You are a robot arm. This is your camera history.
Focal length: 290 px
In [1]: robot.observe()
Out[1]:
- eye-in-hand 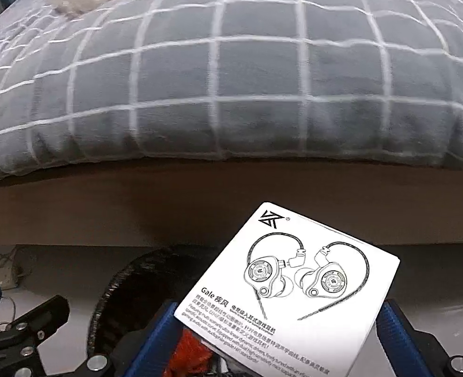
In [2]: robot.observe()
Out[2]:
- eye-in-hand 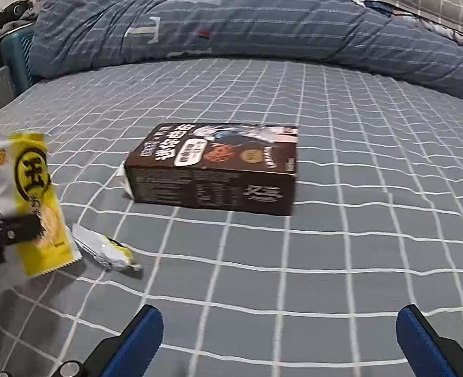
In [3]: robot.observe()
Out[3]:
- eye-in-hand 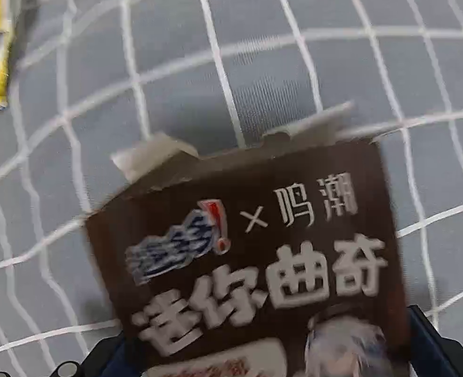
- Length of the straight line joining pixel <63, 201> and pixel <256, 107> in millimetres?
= 93
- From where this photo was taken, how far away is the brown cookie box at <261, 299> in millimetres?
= 73
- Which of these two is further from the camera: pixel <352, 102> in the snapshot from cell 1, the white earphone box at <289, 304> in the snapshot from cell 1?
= pixel <352, 102> in the snapshot from cell 1
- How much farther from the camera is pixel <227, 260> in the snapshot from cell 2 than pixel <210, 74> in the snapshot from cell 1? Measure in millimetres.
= 61
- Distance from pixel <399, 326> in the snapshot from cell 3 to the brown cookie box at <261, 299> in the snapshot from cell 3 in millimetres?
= 48
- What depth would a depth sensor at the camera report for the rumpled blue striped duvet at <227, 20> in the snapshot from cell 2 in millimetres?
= 709
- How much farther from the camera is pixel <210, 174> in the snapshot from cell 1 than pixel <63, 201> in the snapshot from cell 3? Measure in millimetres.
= 121
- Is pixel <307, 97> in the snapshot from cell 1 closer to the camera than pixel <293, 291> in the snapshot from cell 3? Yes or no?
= no
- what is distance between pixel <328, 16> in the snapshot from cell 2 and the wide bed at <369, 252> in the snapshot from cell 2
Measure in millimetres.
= 694
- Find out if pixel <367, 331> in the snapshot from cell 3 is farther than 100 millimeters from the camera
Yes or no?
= no
